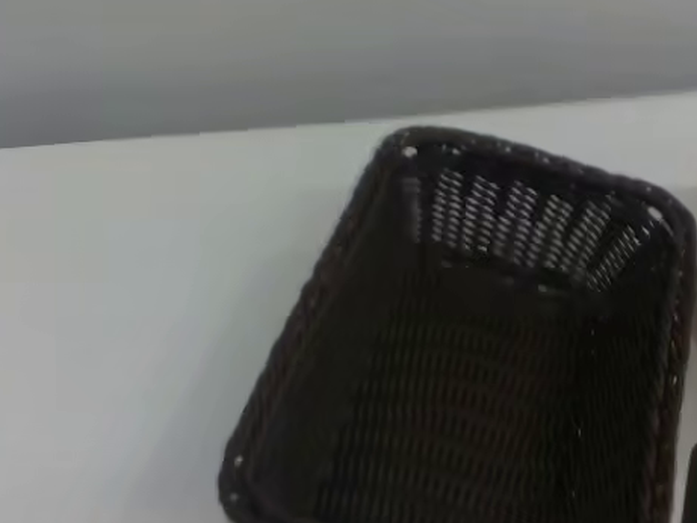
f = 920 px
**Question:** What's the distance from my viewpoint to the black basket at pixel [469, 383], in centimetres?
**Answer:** Roughly 57.3 centimetres from the viewpoint.

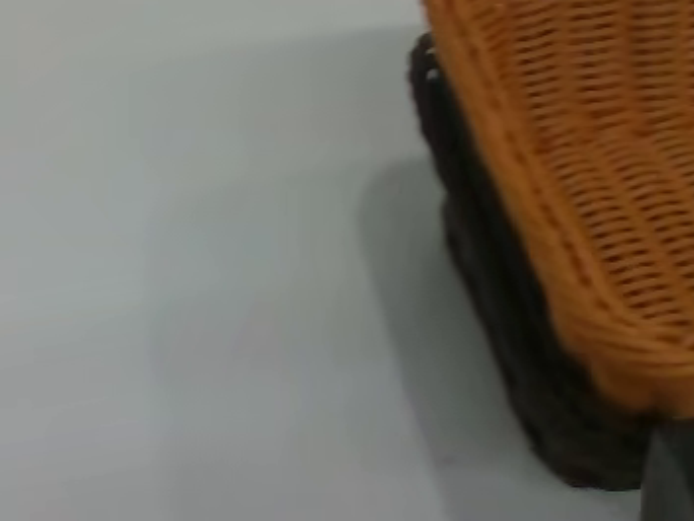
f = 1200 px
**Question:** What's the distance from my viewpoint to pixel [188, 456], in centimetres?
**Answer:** Roughly 47.6 centimetres from the viewpoint.

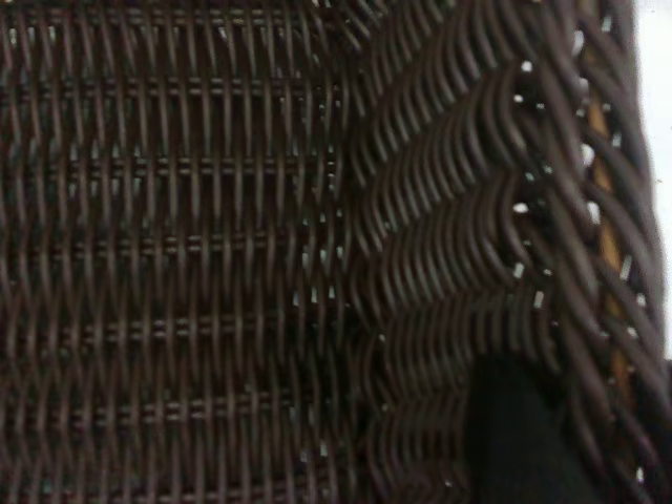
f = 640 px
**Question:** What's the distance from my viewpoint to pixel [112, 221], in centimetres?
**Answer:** Roughly 20.1 centimetres from the viewpoint.

